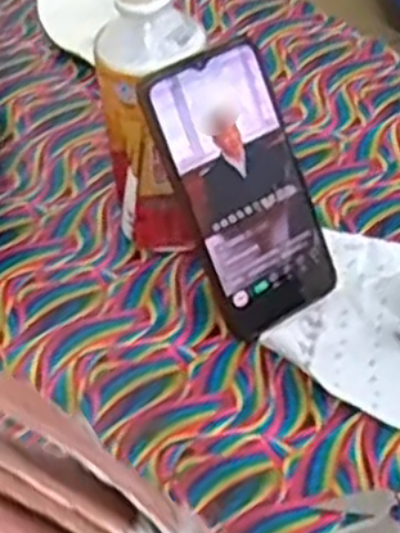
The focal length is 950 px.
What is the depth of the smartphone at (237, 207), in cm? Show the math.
Edge pixels: (186, 58), (289, 318)
Physical span parallel to the image plane: about 15.8 cm
Apparent span = sqrt((289 - 186)^2 + (318 - 58)^2) = 280 px
Depth = focal length * physical span / apparent span = 950 * 15.8 / 280 = 53.6 cm
